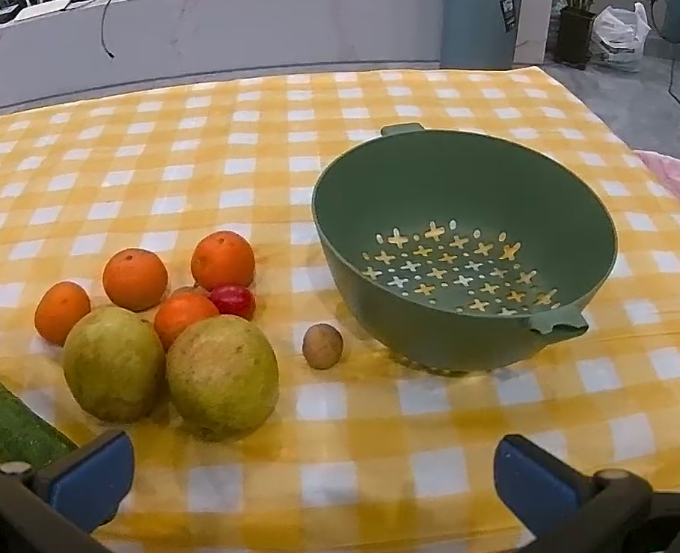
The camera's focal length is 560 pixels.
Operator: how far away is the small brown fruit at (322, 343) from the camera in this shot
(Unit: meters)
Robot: Maybe 0.342 meters.
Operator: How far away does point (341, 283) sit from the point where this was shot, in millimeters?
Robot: I'd say 327 millimeters.
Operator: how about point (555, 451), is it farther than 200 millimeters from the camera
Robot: yes
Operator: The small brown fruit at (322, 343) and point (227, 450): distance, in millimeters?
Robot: Somewhere around 87 millimeters.
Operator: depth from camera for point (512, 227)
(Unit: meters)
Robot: 0.420 meters or so.
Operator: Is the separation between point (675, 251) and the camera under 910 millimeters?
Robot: yes
